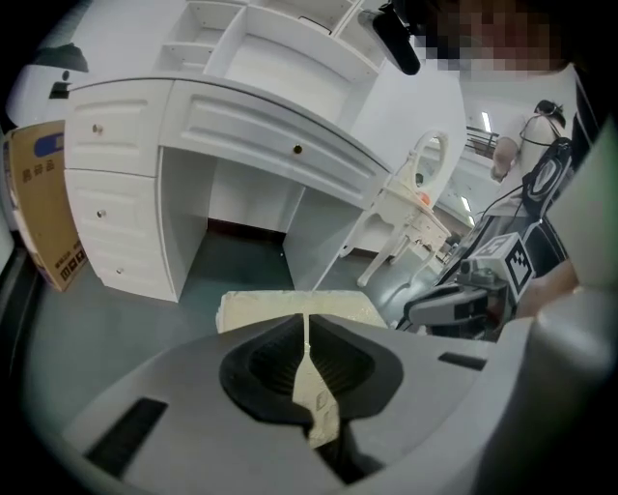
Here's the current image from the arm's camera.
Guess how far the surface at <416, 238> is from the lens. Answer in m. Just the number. 0.952
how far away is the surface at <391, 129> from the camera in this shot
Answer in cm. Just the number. 80.8
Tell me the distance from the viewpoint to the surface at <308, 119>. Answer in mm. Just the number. 256
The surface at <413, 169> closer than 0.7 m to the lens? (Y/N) N
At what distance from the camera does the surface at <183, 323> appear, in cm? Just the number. 44.3
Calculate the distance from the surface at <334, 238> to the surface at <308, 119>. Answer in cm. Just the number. 42.8
